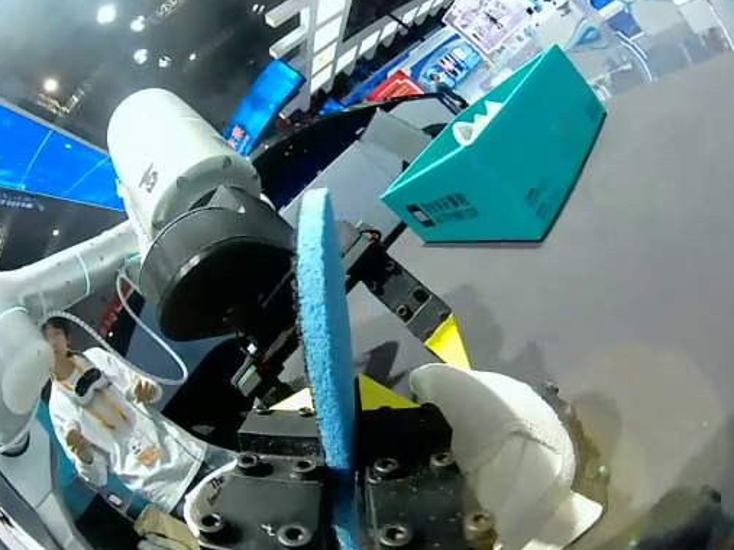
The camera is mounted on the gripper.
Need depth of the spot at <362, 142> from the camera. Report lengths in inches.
98.0 in

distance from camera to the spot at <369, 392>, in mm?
99 mm

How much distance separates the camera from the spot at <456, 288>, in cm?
40.8 cm

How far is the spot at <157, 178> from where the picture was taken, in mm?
165 mm

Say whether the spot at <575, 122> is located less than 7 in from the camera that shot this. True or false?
False

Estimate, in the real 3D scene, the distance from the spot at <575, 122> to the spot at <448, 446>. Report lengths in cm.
44.2 cm

